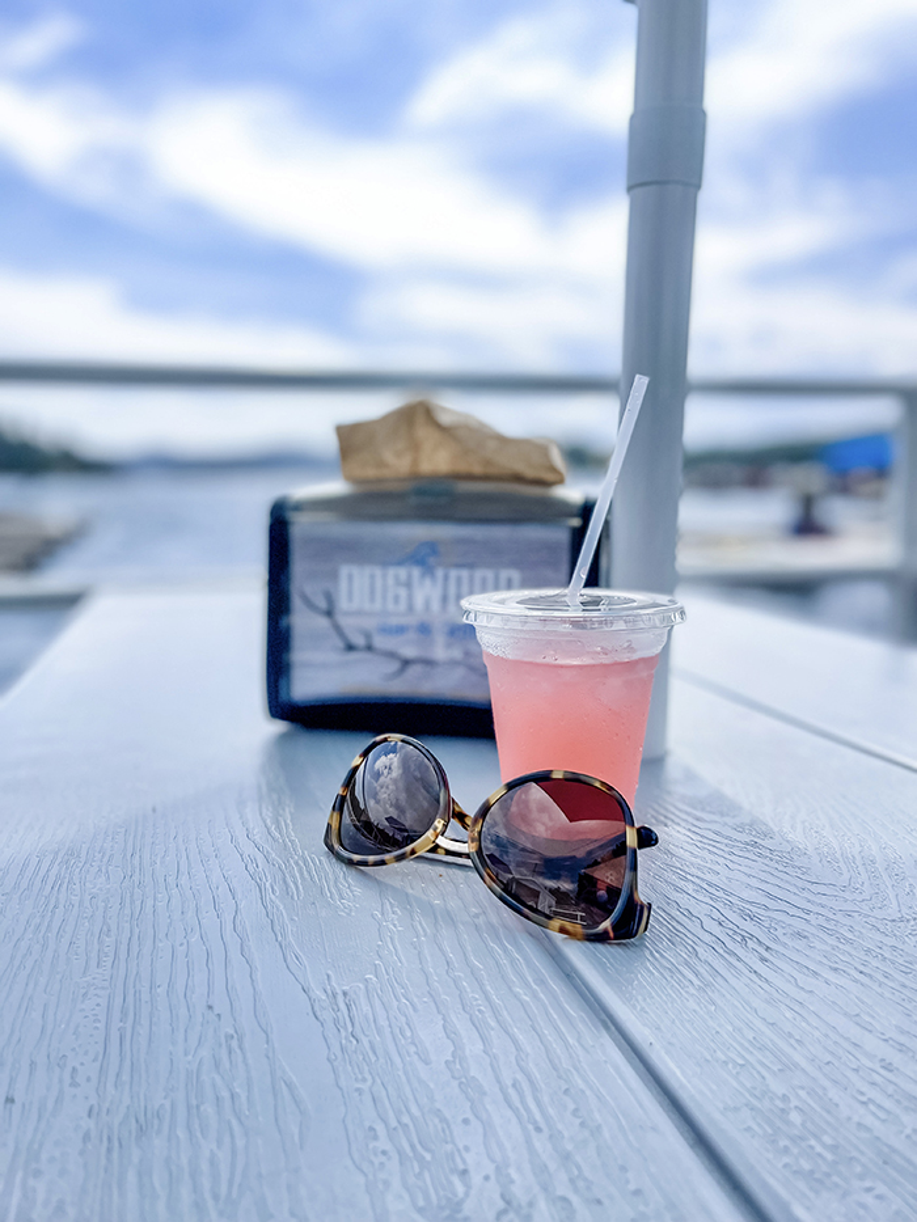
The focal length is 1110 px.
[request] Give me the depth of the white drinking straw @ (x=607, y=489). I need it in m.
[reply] 0.520 m
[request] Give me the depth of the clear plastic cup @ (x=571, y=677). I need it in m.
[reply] 0.476 m
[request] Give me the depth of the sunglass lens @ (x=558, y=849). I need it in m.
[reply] 0.413 m
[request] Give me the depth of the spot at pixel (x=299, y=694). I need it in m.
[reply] 0.648 m
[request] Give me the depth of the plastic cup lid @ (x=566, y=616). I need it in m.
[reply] 0.467 m
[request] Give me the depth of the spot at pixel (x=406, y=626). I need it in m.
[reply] 0.648 m
